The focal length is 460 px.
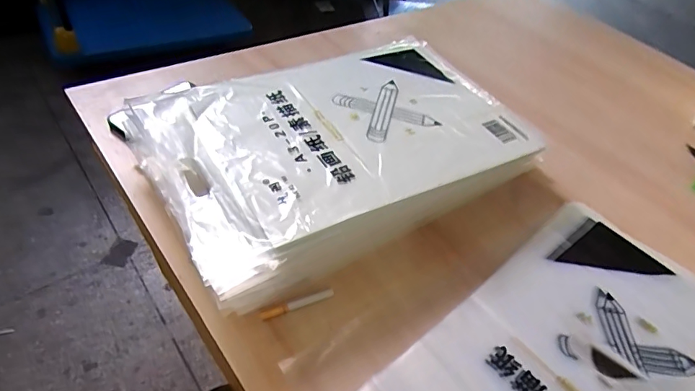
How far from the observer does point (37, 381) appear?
1.132 metres

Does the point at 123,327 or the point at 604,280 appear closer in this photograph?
the point at 604,280

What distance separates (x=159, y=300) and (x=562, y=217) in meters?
1.095

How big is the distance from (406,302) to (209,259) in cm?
22.5

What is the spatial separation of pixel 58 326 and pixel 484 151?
1217 mm

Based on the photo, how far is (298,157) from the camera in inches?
21.84

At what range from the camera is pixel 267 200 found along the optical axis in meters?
0.502

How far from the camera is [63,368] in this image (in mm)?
1150

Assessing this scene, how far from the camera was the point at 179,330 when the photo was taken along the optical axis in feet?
4.115

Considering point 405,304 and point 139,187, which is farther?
point 139,187

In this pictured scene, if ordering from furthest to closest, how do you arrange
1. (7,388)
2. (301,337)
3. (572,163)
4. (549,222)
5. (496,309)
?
1. (7,388)
2. (572,163)
3. (549,222)
4. (496,309)
5. (301,337)

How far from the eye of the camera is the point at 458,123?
65.0cm

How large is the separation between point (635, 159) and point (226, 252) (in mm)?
715

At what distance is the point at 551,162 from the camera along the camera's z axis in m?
0.737

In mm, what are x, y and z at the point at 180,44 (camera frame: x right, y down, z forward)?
(-750, -679, 2057)

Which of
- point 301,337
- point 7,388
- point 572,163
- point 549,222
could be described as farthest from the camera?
point 7,388

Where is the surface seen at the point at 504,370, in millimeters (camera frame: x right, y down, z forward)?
(163, 182, 475)

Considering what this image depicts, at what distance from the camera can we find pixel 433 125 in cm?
63.8

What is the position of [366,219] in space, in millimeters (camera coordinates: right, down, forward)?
(21, 27, 509)

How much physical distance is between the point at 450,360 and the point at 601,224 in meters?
0.321

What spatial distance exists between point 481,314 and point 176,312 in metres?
1.012

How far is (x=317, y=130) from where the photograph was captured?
23.28 inches

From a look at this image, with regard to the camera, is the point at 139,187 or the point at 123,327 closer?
the point at 139,187
